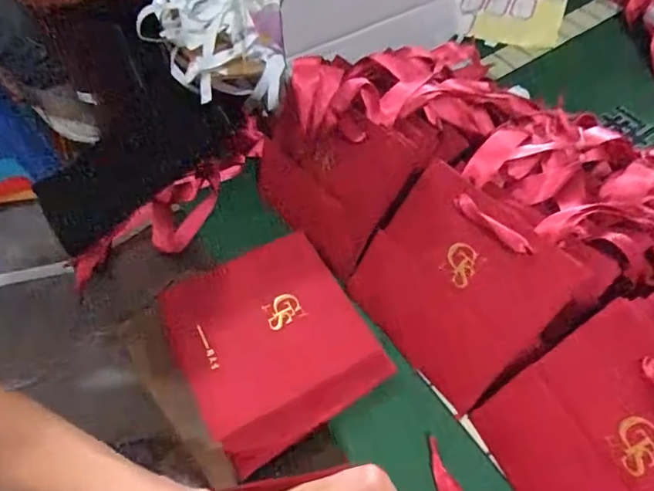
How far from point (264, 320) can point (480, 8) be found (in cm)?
52.4

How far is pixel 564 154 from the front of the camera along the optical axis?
1.251 ft

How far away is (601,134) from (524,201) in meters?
0.090

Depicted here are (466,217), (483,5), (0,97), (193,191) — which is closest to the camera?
(466,217)

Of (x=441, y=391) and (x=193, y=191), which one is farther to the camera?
(x=193, y=191)

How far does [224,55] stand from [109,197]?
781 mm

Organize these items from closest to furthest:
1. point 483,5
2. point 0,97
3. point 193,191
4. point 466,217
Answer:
1. point 466,217
2. point 193,191
3. point 483,5
4. point 0,97

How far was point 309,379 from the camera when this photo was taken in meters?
0.373

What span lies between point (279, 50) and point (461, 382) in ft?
1.053

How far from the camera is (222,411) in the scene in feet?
1.196

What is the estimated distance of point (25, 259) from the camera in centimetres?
109.2

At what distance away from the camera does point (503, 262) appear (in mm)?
357

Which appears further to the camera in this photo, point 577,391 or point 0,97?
point 0,97

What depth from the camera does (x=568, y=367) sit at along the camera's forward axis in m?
0.321

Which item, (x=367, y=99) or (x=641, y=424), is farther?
(x=367, y=99)

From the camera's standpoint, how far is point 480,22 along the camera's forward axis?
0.657 m

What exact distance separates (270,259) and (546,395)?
0.792 feet

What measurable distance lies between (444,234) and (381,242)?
56mm

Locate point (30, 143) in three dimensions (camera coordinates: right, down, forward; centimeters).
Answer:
(-61.5, -21.0, 103.1)

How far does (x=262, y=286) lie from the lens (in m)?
0.424

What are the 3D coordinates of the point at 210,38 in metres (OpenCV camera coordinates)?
(-0.101, -0.179, 0.431)

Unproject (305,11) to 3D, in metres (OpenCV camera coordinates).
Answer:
(-0.018, -0.199, 0.425)

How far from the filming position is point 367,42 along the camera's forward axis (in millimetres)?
488
